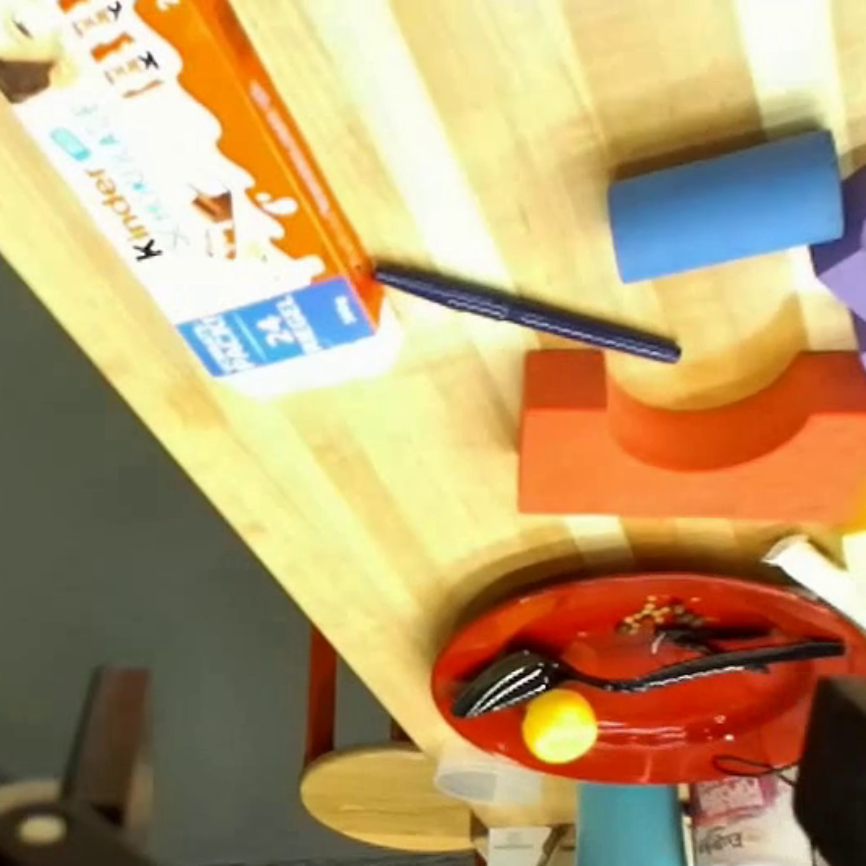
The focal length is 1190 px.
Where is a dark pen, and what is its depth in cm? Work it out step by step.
Position in the image: (528, 314)
Opposite edges: (375, 273), (680, 354)
Span in pixels = √((680 − 375)² + (354 − 273)²) = 316 px
True span ≈ 13.6 cm
Distance from the camera = focal length × true span / span in pixels = 1190 × 13.6 / 316 = 51.2 cm
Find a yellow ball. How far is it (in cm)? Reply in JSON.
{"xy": [559, 725], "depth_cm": 73.9}
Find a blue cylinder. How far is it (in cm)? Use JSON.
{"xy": [725, 204], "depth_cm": 42.2}
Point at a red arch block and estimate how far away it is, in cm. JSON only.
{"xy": [704, 460], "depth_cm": 53.7}
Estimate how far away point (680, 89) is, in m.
0.420
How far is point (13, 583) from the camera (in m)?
2.631
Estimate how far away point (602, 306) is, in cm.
50.5
